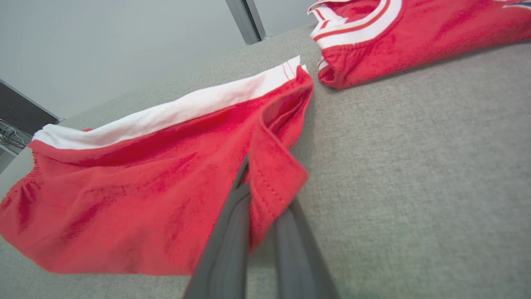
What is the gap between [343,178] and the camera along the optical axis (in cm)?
12.2

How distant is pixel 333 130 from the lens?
144mm

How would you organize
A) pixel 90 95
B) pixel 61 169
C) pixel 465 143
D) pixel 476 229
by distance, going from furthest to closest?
pixel 90 95 > pixel 61 169 > pixel 465 143 > pixel 476 229

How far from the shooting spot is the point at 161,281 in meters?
0.12

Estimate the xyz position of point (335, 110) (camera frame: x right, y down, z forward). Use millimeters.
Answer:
(53, -26, 154)

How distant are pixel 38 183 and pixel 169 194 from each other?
145mm

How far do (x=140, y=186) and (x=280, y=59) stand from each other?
18.9 cm

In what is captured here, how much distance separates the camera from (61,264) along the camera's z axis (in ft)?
0.49

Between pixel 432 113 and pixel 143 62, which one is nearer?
pixel 432 113

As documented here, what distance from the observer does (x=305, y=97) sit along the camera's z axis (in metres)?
0.16

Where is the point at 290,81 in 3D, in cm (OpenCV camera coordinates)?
(2.2, -5.4, 17.3)

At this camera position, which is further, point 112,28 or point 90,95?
point 90,95

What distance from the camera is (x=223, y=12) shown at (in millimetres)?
522

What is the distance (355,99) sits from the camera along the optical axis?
15.4cm

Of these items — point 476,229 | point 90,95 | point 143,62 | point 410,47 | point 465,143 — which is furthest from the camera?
point 90,95

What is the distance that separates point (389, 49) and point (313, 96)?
2.49 inches

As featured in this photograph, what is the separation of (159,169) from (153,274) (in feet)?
0.24

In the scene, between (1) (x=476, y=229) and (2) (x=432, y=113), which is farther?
(2) (x=432, y=113)

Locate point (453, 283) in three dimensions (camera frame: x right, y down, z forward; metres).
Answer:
(0.079, 0.058, 0.081)

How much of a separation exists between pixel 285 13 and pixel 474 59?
0.48 meters

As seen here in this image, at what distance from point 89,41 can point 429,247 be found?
0.87 m

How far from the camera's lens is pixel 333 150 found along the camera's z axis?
0.14 m

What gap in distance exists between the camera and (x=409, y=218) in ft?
0.33
